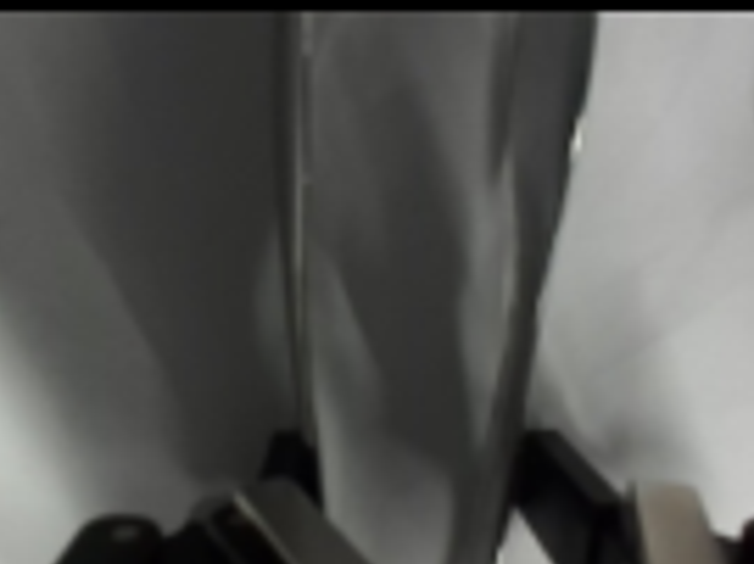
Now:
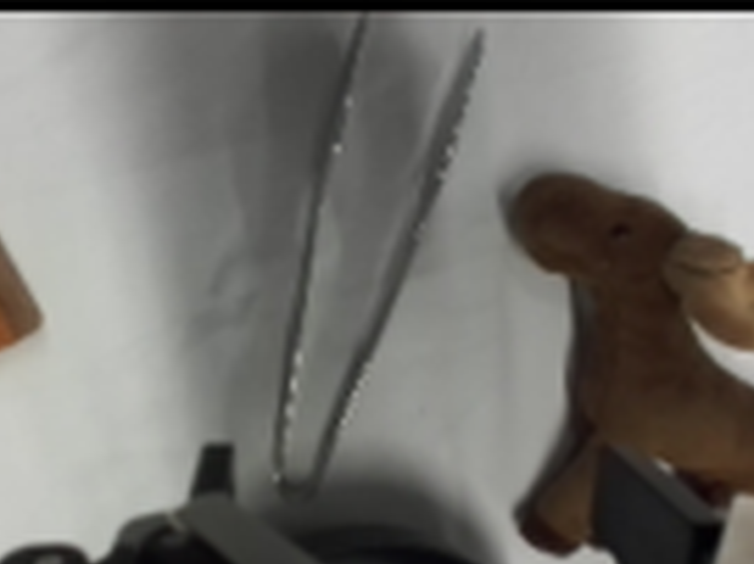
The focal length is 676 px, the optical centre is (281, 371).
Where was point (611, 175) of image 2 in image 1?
out of view
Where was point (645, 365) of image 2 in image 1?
out of view
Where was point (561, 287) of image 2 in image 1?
out of view
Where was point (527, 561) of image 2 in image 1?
out of view
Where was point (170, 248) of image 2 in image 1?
[121, 449]
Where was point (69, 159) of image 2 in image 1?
out of view
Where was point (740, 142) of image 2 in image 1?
out of view
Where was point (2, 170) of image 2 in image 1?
out of view
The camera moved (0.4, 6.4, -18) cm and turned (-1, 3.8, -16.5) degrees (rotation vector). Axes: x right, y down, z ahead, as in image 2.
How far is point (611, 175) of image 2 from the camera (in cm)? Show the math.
In image 1: out of view, so can't triangulate
Depth by eye ≈ 34.0 cm
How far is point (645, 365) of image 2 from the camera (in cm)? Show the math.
In image 1: out of view, so can't triangulate
Depth by eye ≈ 31.2 cm
